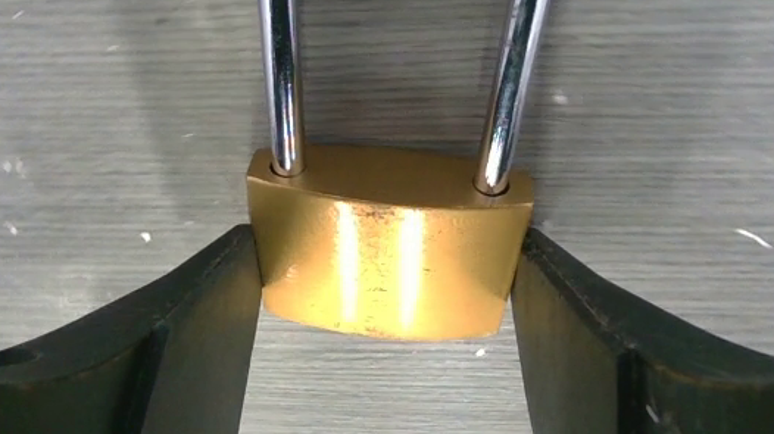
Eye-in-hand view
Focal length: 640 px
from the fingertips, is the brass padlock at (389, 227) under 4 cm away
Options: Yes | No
Yes
